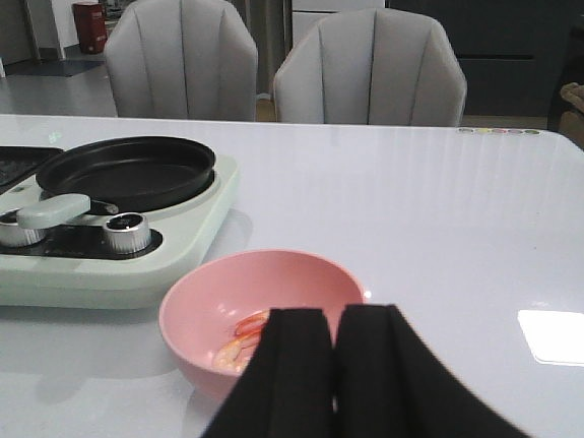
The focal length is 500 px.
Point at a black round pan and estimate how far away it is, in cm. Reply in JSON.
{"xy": [140, 174], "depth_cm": 53.1}
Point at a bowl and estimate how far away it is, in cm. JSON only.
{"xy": [231, 288], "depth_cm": 37.5}
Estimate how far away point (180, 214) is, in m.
0.44
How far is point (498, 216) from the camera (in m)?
0.58
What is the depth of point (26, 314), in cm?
40.8
